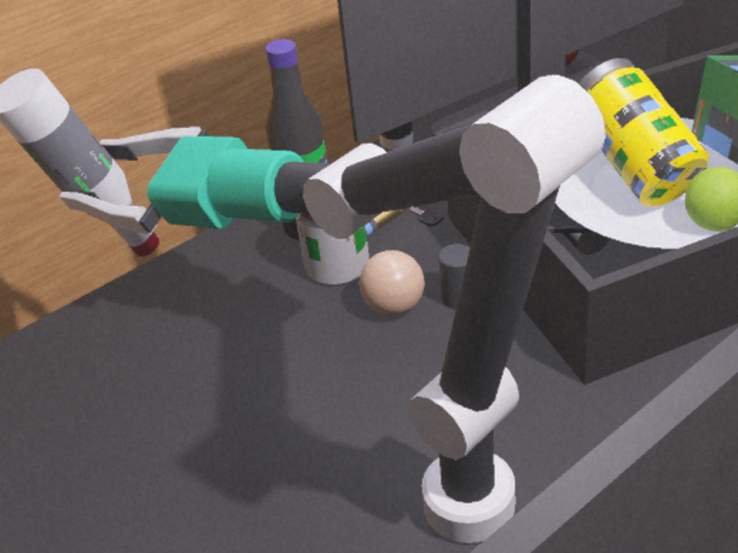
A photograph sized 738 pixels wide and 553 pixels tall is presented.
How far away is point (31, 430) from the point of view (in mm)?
1049

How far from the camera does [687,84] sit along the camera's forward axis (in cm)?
124.5

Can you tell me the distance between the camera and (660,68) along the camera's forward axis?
1221mm

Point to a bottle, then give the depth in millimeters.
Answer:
(63, 145), 1057 millimeters

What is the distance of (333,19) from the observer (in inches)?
65.12

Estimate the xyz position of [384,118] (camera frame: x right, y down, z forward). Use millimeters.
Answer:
(18, -178, 1212)

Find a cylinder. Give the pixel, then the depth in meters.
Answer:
(452,272), 1.085 meters

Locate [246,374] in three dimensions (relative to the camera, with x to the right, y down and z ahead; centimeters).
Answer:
(-12.0, 9.7, 107.7)

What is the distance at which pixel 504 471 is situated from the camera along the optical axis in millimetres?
908

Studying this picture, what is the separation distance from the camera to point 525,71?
1273mm

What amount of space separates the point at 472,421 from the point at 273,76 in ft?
1.56

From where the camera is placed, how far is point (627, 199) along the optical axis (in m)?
1.11

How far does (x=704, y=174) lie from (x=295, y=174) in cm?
40.0

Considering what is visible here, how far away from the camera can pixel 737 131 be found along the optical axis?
1.07 m

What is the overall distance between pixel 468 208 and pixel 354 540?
0.41 m
